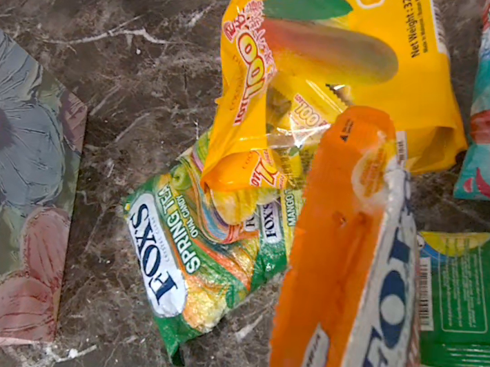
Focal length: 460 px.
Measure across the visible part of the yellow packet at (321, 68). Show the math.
Real span ~ 14.5 cm
Edges: (223, 89), (444, 44)
Span in the image = sqrt((444 - 223)**2 + (89 - 44)**2) = 226 px
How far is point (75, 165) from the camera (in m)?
0.43
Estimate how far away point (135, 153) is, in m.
0.41
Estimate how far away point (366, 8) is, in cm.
26.9
